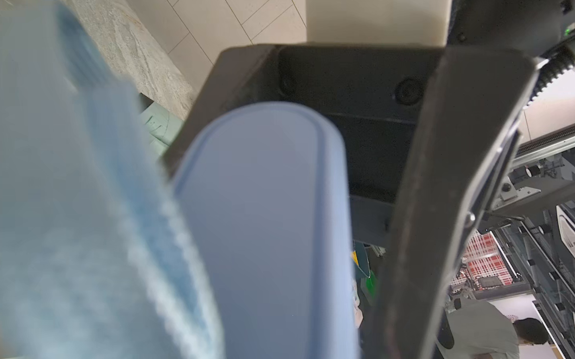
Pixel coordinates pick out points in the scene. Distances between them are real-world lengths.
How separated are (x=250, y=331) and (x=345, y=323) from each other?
18 mm

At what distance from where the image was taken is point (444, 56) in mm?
71

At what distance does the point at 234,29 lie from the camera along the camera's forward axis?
670 millimetres

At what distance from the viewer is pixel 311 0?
0.097m

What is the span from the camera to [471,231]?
2.78 inches

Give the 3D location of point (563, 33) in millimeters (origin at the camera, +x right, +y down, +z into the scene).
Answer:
(137, -68, 129)

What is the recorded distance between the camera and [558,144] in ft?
2.152

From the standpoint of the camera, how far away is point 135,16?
1.997ft

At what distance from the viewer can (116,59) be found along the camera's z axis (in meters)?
0.520

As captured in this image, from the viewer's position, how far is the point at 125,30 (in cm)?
56.5

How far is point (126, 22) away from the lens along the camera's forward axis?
1.891 ft

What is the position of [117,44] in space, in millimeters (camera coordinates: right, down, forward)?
(-328, -245, 536)

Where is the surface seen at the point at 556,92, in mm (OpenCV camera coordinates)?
(642, -194, 615)
